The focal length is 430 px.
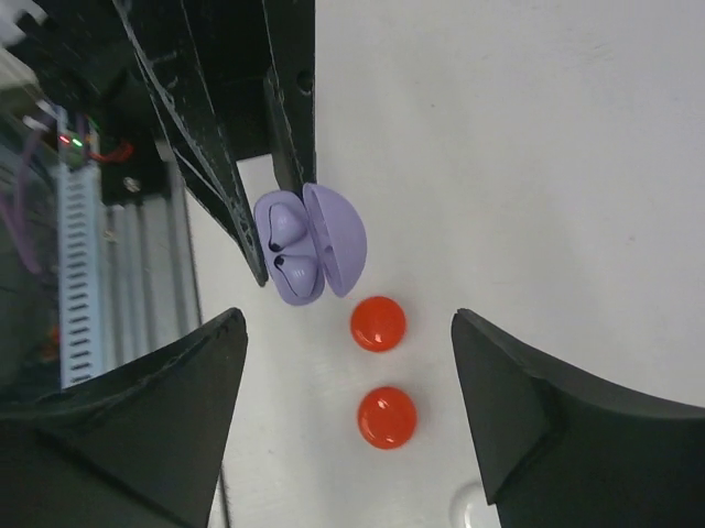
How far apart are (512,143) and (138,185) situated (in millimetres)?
385

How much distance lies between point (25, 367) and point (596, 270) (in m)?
0.529

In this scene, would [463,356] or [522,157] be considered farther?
[522,157]

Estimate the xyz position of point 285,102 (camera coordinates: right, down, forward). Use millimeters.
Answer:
(-28, -68, 177)

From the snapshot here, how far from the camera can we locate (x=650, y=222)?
40.9cm

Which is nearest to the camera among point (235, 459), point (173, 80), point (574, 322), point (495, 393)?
point (495, 393)

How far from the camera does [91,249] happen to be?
418 mm

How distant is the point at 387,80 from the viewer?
47.0cm

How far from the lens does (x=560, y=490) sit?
0.241 ft

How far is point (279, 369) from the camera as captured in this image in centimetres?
37.6

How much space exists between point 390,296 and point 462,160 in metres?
0.162

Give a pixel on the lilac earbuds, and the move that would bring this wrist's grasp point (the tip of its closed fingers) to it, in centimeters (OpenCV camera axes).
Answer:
(284, 230), offset (-2.6, -3.2, 1.9)

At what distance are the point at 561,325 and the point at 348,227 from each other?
294 mm

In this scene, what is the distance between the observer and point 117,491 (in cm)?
6.8

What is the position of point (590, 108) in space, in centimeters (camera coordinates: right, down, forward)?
(25.1, -16.9, 45.1)

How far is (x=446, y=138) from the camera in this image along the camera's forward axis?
445 millimetres

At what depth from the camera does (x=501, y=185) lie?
42.6cm

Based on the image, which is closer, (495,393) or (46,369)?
(495,393)
